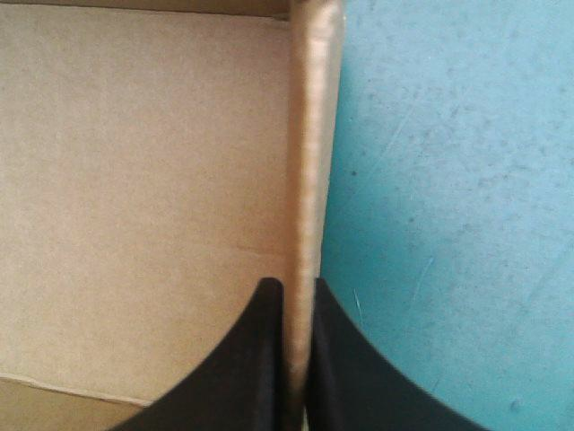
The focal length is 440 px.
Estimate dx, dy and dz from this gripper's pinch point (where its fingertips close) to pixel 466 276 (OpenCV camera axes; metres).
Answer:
(0.073, 0.001, 0.060)

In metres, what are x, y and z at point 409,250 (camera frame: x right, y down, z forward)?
(0.052, 0.023, 0.186)

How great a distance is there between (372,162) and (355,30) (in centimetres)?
5.5

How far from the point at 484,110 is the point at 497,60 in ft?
0.065

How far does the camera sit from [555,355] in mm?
179

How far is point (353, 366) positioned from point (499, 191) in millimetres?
129

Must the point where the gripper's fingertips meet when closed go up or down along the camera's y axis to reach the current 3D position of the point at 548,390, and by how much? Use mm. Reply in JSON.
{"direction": "down", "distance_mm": 47}

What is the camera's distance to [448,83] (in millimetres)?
179

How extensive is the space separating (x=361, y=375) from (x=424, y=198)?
0.121 m

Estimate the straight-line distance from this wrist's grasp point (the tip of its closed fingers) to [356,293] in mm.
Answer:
75

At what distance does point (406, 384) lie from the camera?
0.237 feet

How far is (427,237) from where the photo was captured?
18.5 centimetres

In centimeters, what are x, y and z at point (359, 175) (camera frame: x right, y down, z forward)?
(3.1, -0.8, 18.8)

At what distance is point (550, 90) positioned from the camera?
0.173 m

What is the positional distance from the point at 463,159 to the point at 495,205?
22mm

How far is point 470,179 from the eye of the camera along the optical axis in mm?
180

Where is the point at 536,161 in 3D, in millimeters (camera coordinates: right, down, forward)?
(98, -13, 175)

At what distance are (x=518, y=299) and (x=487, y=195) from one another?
4.4 cm

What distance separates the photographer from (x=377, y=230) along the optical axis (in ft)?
0.617

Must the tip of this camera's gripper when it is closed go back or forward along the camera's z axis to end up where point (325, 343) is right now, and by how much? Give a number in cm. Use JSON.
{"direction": "back", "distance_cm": 3.6}

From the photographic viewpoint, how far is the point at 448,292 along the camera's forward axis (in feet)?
0.605

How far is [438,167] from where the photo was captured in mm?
182
